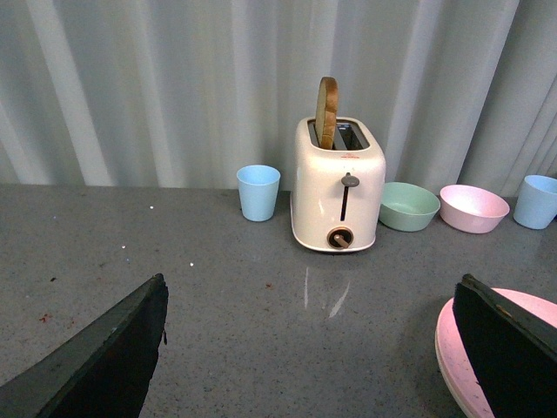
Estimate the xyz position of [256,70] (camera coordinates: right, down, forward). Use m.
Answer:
(-0.040, -0.259, 0.628)

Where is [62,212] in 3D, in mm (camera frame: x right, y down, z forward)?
(-413, -2, 658)

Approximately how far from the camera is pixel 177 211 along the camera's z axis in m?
0.672

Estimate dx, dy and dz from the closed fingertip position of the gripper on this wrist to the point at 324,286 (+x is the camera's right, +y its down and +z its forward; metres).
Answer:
(0.058, 0.083, 0.404)

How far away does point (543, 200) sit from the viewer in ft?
2.057

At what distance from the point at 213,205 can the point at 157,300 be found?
612 mm

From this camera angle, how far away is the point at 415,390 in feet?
1.216

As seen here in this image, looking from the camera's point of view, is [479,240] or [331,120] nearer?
[331,120]

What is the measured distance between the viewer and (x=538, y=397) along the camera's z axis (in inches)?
2.85

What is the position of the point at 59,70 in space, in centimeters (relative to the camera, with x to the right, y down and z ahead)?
(-38.5, -25.4, 60.6)

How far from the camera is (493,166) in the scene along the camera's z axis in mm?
710

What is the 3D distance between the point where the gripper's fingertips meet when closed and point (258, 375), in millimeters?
322

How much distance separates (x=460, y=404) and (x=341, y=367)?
4.80 inches

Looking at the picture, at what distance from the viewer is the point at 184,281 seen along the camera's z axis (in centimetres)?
50.5

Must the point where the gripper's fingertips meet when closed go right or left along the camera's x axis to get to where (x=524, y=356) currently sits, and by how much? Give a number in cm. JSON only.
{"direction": "right", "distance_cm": 4.5}

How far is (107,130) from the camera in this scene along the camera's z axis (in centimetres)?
69.0

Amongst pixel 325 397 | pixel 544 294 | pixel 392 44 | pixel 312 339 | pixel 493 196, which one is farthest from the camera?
pixel 493 196

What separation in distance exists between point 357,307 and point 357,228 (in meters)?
0.121

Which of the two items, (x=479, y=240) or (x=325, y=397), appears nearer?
(x=325, y=397)

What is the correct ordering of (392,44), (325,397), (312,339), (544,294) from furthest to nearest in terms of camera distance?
1. (392,44)
2. (544,294)
3. (312,339)
4. (325,397)

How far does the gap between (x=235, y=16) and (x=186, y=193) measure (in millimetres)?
350

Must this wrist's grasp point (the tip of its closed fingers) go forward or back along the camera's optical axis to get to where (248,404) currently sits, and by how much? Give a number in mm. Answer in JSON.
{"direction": "forward", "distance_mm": 252}

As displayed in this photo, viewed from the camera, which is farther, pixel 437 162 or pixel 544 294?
pixel 437 162

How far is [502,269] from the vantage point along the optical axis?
1.800 ft

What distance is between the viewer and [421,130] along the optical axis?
0.699 metres

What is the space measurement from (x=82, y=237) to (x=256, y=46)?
446 mm

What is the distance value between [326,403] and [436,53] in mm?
594
